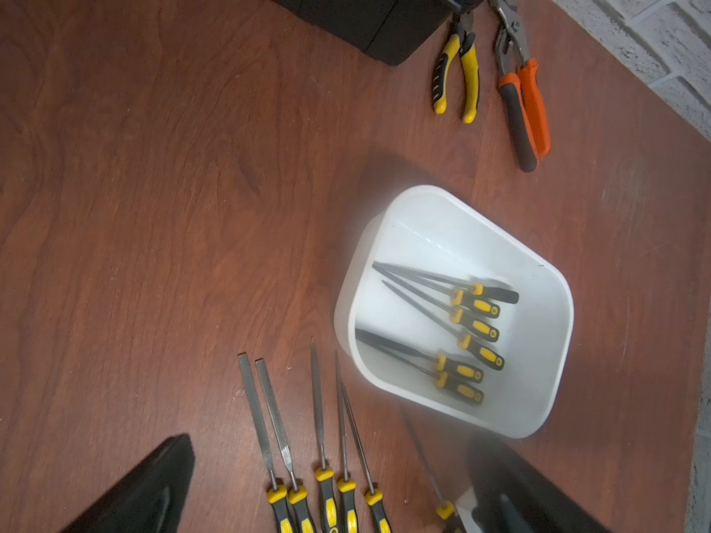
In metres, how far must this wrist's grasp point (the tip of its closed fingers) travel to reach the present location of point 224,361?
0.186

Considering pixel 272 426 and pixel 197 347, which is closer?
pixel 197 347

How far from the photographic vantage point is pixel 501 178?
39.0cm

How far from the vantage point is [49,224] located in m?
0.199

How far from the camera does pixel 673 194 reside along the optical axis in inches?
22.18

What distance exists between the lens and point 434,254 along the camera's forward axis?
33.9cm

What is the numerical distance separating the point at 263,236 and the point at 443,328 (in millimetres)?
216

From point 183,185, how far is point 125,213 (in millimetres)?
47

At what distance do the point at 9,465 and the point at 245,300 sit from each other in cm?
18.9

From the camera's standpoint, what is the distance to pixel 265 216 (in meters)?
0.264

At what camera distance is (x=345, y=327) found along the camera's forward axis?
9.48 inches

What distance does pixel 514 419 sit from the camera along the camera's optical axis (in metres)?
0.312

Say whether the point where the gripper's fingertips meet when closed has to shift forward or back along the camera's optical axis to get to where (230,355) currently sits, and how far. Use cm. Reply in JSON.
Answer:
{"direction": "forward", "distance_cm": 15.4}

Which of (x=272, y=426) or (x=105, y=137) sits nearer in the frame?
(x=105, y=137)

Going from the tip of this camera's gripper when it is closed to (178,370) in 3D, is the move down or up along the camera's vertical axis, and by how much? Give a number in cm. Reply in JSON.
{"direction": "down", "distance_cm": 2.6}

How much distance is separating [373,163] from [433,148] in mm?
80

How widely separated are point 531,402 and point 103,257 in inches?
16.20

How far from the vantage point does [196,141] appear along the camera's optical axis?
0.795 feet

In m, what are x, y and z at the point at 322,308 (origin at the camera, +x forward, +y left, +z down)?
(0.285, 0.033, 0.038)

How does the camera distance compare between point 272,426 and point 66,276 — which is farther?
point 272,426

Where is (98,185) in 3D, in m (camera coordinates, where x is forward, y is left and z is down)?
(0.212, 0.195, -0.057)

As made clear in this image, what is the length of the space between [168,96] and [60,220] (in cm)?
12.0

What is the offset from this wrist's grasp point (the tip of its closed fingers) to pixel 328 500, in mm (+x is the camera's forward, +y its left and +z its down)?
(-29, -1, -4)

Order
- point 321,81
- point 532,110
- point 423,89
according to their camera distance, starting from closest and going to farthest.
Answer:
point 321,81 < point 423,89 < point 532,110

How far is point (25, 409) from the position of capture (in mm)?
189

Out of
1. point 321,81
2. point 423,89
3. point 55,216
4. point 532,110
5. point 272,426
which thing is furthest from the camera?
point 532,110

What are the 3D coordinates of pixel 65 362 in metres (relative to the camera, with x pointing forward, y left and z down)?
(0.199, 0.212, 0.066)
